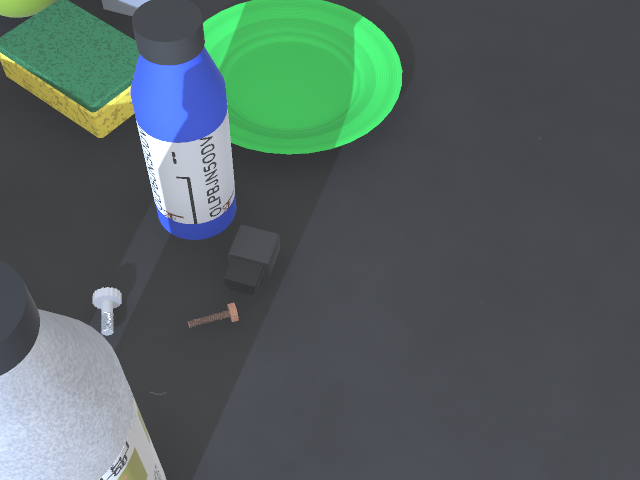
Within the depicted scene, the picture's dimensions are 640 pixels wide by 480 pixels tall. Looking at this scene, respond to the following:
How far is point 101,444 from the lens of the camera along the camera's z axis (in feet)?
0.76

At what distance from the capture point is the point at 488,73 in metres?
0.52

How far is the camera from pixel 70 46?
475 millimetres

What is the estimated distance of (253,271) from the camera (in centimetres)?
40.5

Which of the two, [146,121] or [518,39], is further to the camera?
[518,39]

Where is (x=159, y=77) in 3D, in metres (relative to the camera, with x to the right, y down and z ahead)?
(-0.071, -0.072, 0.342)

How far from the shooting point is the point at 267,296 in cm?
41.1

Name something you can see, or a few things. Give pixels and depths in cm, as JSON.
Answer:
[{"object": "bottle", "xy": [182, 120], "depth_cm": 35.4}]

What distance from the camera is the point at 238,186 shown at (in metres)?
0.45

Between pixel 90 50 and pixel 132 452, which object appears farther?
pixel 90 50

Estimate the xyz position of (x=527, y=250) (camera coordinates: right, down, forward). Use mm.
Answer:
(116, 6, 434)

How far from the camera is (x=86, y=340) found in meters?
0.24

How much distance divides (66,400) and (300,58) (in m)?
0.34

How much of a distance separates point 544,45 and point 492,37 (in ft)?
0.12

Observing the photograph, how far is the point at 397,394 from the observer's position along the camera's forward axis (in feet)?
1.25

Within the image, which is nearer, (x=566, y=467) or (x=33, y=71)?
(x=566, y=467)

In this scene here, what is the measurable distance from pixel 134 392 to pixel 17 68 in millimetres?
226

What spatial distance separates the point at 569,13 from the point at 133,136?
0.32 m
